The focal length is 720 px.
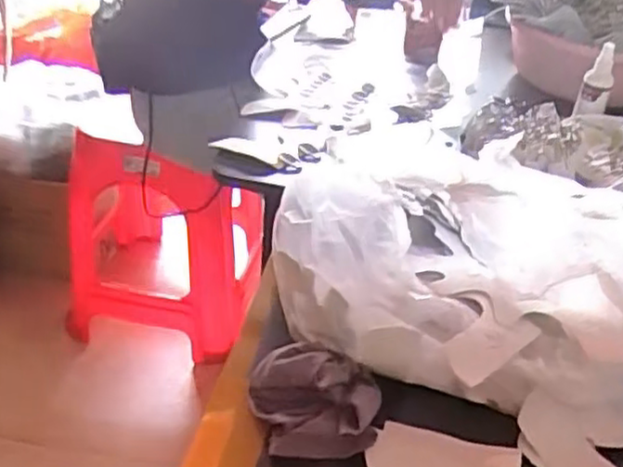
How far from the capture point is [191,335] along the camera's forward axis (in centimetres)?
152.6

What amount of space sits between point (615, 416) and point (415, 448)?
0.152m

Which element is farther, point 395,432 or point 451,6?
point 451,6

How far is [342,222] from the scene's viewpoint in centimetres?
54.2

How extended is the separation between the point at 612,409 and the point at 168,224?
146.3 cm

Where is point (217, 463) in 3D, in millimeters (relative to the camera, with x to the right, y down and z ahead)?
(-62, 153, 482)

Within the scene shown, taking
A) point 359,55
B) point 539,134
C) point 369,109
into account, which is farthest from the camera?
point 359,55

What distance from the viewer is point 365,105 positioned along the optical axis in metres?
0.978

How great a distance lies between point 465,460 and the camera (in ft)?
1.604

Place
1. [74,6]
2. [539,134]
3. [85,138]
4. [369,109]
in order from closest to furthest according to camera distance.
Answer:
[539,134], [369,109], [85,138], [74,6]

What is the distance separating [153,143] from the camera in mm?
1298

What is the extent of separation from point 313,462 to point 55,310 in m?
1.272

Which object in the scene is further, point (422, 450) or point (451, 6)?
point (451, 6)

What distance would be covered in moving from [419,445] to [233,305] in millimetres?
1033

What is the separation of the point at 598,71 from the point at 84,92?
1.104 meters

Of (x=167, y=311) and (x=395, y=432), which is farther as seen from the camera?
(x=167, y=311)

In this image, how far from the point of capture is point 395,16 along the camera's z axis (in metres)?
1.211

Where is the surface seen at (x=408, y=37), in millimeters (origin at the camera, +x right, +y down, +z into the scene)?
(157, -316, 1144)

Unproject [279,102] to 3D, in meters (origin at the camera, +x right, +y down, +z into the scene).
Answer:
(-0.043, -0.177, 0.972)

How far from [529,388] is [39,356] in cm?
137.7

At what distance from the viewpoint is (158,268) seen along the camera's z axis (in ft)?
6.159

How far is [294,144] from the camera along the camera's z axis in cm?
89.7

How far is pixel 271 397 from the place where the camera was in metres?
0.515
